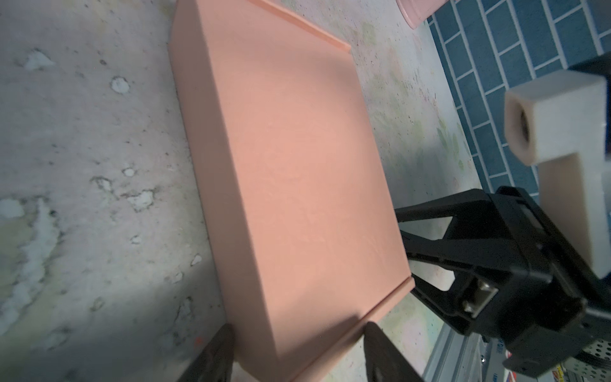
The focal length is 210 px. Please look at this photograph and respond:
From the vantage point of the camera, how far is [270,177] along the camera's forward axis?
88 millimetres

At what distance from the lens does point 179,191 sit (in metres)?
0.100

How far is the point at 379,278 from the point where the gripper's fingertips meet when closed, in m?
0.052

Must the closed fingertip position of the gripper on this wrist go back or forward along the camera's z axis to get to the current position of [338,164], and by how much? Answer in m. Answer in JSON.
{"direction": "forward", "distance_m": 0.024}

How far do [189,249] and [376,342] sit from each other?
0.085m

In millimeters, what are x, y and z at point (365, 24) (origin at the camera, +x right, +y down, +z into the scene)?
(88, -223, 278)

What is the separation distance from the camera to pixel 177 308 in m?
0.090

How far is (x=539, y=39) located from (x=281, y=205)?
2.354 feet

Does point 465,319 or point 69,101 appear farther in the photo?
point 465,319

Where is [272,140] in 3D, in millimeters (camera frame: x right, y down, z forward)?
(-11, -27, 93)

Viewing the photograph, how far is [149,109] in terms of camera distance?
0.325 feet

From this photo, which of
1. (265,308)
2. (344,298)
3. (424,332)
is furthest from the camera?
(424,332)

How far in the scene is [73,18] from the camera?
8.9cm

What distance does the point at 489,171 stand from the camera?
56.6 cm

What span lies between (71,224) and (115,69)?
0.065m

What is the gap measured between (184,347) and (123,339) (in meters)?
0.022

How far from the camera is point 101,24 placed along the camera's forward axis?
9.5 centimetres

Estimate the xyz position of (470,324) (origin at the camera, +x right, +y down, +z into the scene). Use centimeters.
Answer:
(11.0, 6.9, 13.6)

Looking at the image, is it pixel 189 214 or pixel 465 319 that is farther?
pixel 465 319

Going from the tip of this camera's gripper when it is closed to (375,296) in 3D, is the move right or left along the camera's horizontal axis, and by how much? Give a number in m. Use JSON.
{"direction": "right", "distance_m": 0.040}

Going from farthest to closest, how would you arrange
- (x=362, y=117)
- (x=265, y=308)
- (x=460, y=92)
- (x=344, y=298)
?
(x=460, y=92) → (x=362, y=117) → (x=344, y=298) → (x=265, y=308)

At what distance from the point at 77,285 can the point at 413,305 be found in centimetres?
24.2

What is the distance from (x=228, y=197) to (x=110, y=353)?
0.065 m

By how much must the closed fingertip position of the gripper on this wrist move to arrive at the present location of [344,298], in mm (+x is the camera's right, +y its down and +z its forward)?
(22, -13, 2)

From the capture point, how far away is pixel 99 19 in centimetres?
9.4

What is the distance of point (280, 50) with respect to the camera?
10.8 cm

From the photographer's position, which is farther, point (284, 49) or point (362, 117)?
point (362, 117)
